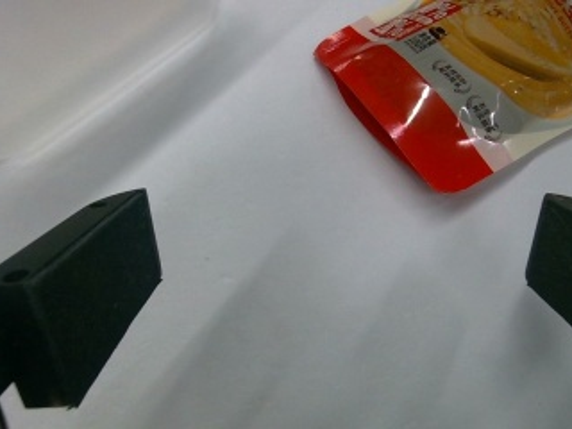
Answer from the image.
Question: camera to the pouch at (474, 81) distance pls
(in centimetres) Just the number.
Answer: 12.7

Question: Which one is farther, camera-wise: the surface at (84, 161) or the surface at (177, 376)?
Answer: surface at (84, 161)

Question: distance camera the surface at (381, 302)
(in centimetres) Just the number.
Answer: 11.9

